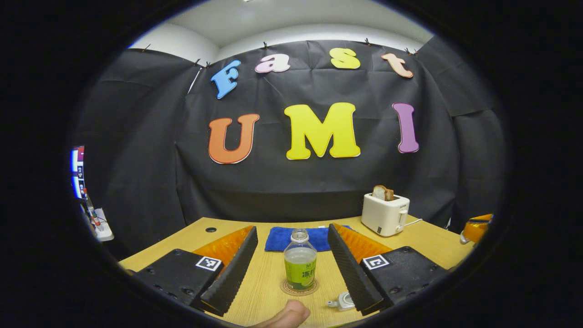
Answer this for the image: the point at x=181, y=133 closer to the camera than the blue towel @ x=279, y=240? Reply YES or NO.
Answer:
NO
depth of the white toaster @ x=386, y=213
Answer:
39.7cm
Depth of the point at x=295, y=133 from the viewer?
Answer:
61.5cm
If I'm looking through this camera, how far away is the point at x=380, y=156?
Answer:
56.8cm
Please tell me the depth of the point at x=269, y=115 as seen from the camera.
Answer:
64.3cm
